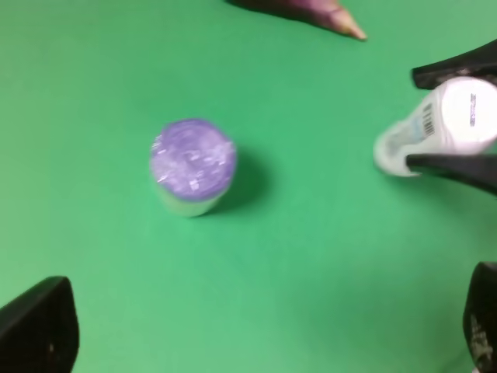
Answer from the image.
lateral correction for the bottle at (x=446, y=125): Right
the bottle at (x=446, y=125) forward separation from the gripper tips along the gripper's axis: 182 mm
